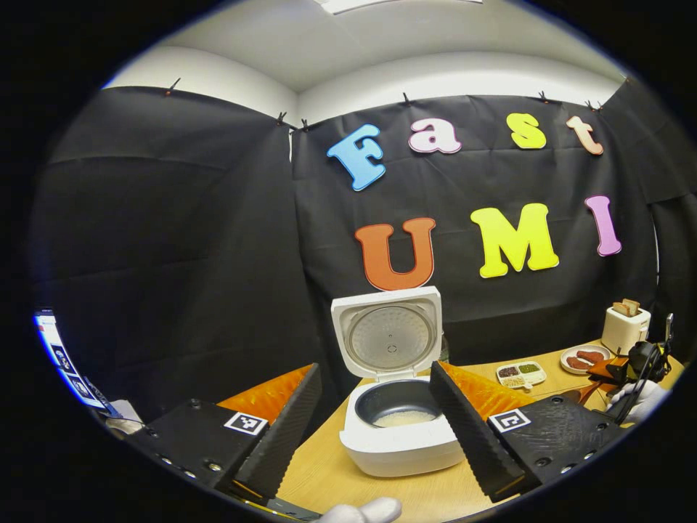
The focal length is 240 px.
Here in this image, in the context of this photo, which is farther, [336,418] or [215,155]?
[215,155]

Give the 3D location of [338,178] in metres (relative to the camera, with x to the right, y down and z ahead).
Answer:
(-0.050, -0.400, 0.931)

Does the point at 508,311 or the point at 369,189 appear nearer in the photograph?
the point at 508,311

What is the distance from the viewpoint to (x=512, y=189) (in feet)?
2.246

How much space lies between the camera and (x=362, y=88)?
1.064 metres

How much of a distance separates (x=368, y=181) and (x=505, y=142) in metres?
0.627

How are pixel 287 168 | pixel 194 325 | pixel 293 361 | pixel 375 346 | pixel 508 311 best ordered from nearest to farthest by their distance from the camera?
1. pixel 375 346
2. pixel 194 325
3. pixel 508 311
4. pixel 293 361
5. pixel 287 168

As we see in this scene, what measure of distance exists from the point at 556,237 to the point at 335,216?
2.969 ft

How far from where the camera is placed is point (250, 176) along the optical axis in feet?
2.533

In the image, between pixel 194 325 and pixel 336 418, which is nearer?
pixel 336 418

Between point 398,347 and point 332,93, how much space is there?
1.762m

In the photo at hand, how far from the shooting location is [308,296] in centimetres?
92.7

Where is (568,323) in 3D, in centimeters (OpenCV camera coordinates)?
(86.8, 29.0, 58.3)

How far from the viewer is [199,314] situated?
0.583 m

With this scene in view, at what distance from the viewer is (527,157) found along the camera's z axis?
0.642m

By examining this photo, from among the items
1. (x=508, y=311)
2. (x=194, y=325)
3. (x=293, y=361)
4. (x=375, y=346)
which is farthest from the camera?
(x=293, y=361)

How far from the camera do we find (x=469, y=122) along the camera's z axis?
72.9 cm

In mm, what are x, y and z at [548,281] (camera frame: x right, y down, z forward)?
(748, 86, 632)

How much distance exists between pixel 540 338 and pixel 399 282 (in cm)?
64.4

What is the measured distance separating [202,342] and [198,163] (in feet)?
2.079

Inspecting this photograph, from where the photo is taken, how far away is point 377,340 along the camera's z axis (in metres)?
0.476

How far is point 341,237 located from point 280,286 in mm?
321

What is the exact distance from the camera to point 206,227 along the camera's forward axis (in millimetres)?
632
